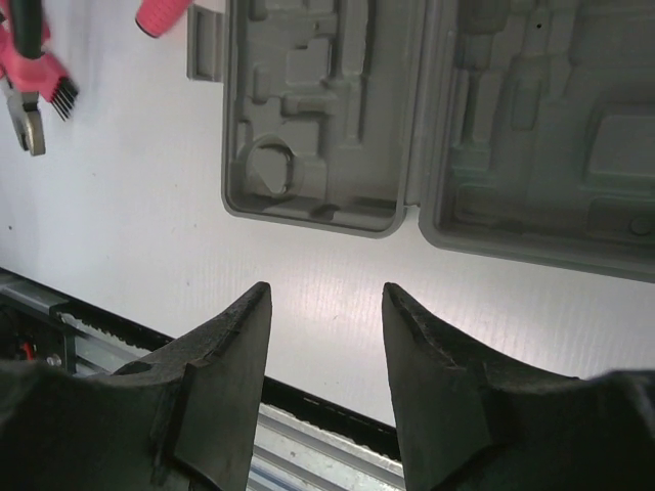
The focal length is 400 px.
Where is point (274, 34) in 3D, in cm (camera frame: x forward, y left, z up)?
(24.0, 3.4, 12.7)

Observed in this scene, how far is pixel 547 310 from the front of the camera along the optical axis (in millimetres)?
207

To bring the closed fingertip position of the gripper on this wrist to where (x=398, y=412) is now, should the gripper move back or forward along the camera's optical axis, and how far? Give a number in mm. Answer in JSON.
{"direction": "back", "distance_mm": 34}

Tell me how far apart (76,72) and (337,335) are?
31.4cm

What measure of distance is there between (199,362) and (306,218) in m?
0.167

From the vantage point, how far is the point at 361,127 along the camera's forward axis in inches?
9.03

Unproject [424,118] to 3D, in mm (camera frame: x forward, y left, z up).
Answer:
(199, -47, 63)

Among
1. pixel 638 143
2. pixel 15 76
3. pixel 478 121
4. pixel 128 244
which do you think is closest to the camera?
pixel 638 143

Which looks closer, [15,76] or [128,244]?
[15,76]

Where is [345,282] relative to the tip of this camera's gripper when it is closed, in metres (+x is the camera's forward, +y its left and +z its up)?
(0.107, -0.011, -0.007)

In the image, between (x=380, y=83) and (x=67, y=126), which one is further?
(x=67, y=126)

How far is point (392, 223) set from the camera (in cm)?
21.4

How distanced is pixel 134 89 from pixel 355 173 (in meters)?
0.203

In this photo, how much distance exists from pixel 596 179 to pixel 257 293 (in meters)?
0.158

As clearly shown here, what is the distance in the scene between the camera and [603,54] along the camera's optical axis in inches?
6.81

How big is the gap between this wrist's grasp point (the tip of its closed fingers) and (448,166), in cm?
9.8

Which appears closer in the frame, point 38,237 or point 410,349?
point 410,349

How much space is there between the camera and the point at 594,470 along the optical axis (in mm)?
38

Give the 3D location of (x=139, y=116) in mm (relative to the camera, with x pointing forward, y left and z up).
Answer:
(314, 151, 102)

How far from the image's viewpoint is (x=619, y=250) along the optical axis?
6.98 inches

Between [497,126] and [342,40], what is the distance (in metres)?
0.097

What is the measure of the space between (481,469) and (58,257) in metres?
0.443

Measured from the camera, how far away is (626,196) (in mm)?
178

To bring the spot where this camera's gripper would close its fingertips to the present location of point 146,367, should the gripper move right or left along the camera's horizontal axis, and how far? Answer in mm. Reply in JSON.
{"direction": "left", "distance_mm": 33}

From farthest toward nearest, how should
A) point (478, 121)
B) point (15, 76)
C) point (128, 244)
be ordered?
point (128, 244)
point (15, 76)
point (478, 121)

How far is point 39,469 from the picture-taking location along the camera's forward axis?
0.113 feet

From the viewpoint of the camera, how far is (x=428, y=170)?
7.90 inches
